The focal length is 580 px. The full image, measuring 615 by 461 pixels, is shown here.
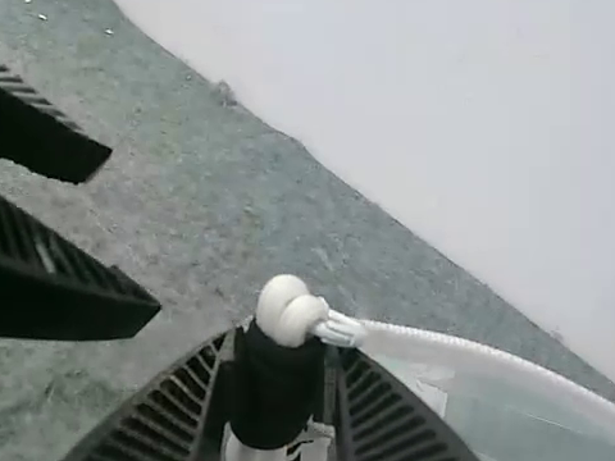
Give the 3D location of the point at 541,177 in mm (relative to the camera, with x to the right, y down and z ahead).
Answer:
(178, -40, 437)

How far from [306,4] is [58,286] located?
1.478ft

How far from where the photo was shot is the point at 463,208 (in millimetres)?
479

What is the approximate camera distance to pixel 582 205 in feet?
1.397

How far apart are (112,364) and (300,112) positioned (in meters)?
0.323

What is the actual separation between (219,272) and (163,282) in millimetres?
39

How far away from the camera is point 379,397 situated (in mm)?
107

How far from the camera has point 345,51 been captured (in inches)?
20.00

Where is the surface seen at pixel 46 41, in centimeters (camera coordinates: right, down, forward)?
(-23.4, -17.0, 52.4)

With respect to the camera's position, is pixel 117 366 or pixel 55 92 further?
pixel 55 92

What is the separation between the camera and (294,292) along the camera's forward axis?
13.0 centimetres

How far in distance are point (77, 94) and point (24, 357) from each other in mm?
263

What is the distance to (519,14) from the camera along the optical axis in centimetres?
41.8

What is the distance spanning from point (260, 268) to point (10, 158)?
0.248 meters

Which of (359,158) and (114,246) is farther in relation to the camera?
(359,158)

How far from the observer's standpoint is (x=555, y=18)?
0.405m

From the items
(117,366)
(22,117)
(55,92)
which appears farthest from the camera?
(55,92)

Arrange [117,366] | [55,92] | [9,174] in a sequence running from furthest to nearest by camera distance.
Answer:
[55,92]
[9,174]
[117,366]

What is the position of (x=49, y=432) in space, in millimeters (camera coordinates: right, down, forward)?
(-115, 90, 261)

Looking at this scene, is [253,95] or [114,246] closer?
[114,246]

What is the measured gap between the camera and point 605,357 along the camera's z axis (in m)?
0.445

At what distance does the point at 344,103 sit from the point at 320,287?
0.196m

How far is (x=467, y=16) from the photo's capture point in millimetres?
440
